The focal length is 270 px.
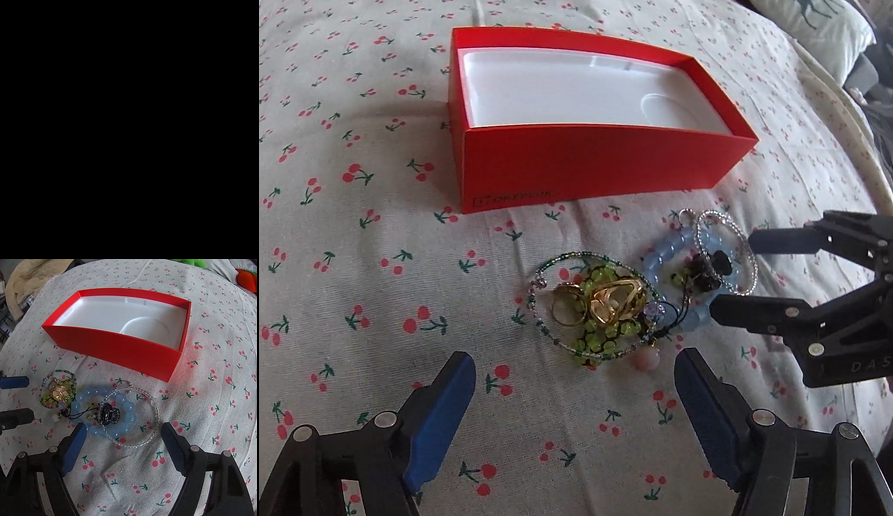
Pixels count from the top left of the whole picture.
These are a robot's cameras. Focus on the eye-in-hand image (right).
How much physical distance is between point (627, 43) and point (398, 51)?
0.177 m

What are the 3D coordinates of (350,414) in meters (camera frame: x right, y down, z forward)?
(-0.097, 0.066, 0.098)

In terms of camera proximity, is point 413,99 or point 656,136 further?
point 413,99

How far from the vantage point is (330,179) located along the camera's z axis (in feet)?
0.427

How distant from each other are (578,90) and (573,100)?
12mm

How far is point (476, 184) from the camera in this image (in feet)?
0.447

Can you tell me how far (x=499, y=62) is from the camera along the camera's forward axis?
15.5 cm

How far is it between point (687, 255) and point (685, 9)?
425mm

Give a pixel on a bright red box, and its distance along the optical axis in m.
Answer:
[594, 165], 0.155 m

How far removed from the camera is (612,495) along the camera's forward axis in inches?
4.35

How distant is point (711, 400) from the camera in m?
0.078

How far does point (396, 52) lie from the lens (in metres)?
0.181

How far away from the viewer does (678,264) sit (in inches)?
7.11

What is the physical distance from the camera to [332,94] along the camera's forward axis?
15.2 cm

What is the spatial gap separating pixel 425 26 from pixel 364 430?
297 millimetres

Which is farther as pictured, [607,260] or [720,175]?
[720,175]

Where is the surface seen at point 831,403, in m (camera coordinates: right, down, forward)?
(0.192, 0.108, 0.160)

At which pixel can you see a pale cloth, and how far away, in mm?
[341, 234], 123 mm

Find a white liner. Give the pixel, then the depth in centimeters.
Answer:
(573, 91), 16.6 centimeters

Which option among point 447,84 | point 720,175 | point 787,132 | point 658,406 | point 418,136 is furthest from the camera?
point 787,132
